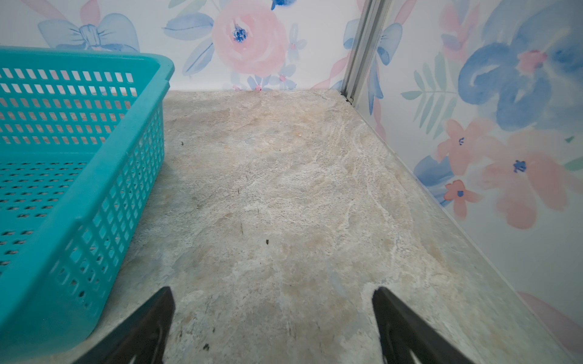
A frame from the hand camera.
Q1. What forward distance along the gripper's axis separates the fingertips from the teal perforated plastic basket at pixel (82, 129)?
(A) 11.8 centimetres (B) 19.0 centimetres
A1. B

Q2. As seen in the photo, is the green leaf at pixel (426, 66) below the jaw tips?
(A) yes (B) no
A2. B

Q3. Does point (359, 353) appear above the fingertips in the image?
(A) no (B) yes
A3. A

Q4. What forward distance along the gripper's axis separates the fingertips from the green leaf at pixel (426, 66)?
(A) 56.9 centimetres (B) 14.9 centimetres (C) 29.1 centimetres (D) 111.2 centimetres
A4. C

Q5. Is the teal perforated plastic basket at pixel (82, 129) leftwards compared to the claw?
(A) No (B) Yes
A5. B

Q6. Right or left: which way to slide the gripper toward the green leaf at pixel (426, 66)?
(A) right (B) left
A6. A

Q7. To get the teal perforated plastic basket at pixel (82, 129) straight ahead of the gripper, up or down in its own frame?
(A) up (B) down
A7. A

